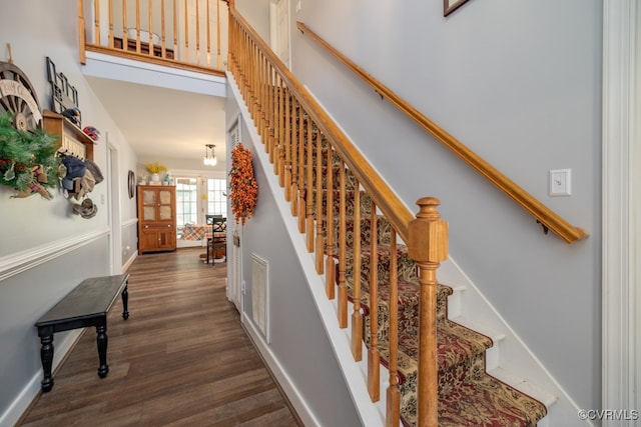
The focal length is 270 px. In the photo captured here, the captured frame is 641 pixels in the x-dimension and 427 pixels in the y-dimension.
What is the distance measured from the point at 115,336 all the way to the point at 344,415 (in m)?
2.33

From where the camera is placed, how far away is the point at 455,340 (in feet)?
4.59

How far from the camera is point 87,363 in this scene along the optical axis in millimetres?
2059

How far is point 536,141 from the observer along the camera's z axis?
1.32m

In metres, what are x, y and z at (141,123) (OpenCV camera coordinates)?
(-2.67, -1.35, 4.07)

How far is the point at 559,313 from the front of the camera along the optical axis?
125 cm

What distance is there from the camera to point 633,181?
3.32 ft

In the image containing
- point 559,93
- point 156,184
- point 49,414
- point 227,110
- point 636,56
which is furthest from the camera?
point 156,184

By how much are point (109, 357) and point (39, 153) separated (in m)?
1.63

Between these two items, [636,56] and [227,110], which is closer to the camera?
[636,56]

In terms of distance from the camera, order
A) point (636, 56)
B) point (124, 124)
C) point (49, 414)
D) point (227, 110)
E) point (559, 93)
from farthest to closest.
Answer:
point (124, 124), point (227, 110), point (49, 414), point (559, 93), point (636, 56)

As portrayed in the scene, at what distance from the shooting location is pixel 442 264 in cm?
176

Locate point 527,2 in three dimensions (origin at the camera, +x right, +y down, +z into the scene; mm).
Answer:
(1025, -1047, 1351)

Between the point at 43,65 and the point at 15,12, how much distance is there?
1.22 ft

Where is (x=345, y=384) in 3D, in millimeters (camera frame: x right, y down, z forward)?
(103, 722, 1149)

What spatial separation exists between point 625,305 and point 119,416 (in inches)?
98.3

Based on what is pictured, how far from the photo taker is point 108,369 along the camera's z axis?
195cm

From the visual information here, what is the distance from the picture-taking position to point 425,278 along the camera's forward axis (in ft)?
2.43

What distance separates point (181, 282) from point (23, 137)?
127 inches

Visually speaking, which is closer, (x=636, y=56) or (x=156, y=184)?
(x=636, y=56)

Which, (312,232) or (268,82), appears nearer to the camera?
(312,232)

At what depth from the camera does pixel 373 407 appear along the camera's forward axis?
1011mm

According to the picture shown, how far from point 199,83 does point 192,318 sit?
8.38 feet
